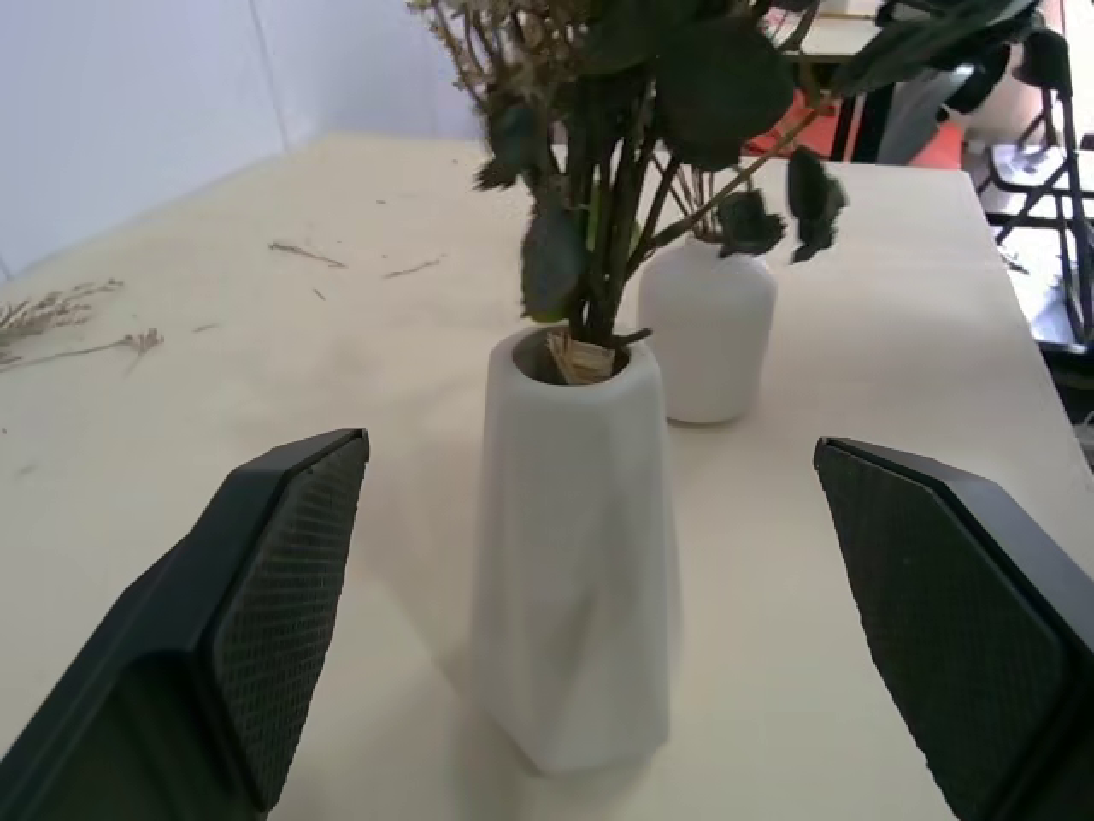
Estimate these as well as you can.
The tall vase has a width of 2 inches.
